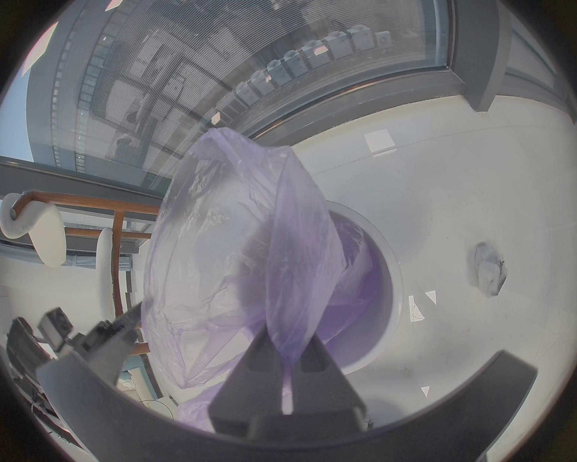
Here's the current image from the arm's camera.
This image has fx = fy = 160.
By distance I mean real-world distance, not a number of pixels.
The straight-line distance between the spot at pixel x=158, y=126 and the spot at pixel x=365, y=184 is 680 mm.
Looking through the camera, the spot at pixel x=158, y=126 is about 370 mm away.
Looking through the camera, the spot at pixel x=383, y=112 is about 334 mm away.
